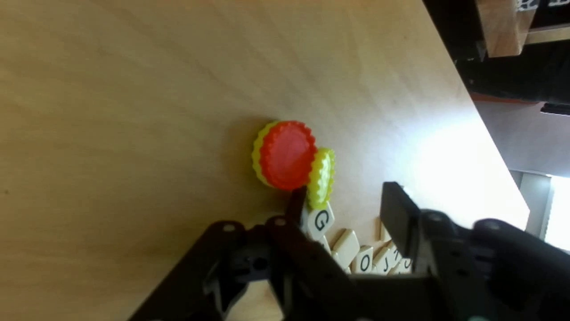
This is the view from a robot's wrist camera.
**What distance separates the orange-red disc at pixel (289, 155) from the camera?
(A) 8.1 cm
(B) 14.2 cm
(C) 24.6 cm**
B

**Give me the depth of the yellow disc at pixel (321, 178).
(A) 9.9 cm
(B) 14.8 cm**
B

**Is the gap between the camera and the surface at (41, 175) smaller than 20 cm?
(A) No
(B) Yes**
B

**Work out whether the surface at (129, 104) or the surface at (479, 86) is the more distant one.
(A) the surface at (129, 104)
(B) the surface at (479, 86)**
B

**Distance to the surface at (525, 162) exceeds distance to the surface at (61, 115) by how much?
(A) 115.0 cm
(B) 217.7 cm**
A

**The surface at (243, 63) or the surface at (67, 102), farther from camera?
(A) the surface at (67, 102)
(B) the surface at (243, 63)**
B

